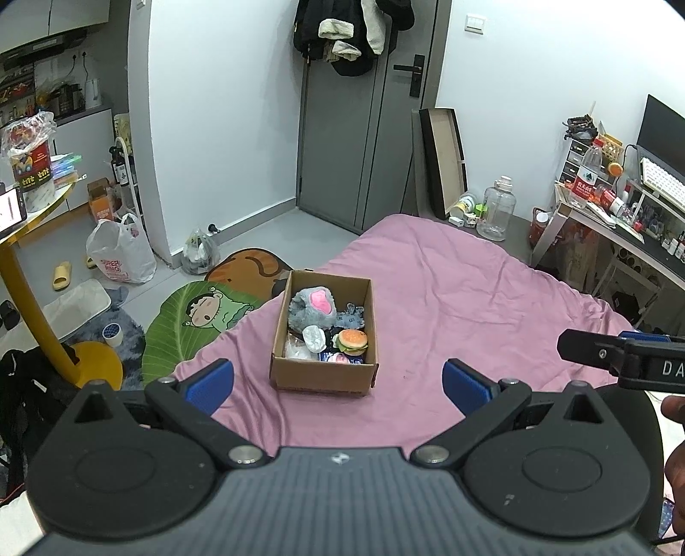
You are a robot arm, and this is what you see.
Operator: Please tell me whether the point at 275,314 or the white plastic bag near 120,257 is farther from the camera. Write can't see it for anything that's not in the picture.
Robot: the white plastic bag near 120,257
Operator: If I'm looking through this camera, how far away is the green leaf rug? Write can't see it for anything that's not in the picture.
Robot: 1158 mm
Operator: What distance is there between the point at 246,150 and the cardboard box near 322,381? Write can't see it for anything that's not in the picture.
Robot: 1374 mm
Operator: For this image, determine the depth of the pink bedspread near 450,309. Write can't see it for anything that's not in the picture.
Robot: 672 mm
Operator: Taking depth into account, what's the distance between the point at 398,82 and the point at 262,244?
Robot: 1076 mm
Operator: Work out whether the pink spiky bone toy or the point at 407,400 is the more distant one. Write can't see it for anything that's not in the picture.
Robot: can't see it
